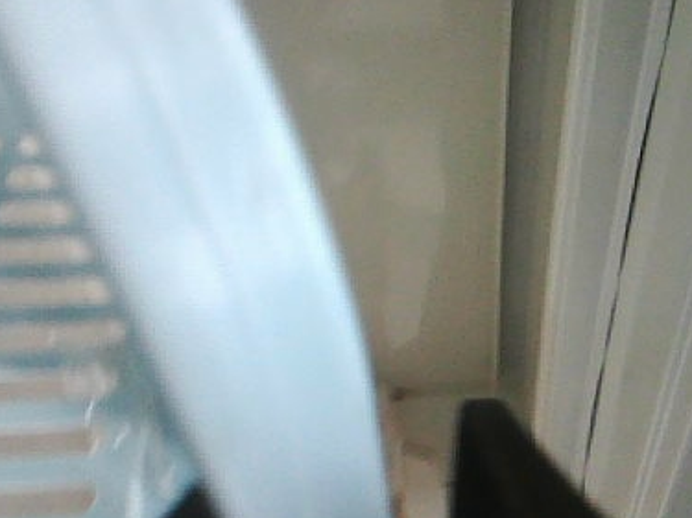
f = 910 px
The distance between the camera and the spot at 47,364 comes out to 0.25 meters.
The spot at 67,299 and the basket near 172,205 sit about 0.21 meters from each other.
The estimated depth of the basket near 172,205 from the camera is 0.07 meters.
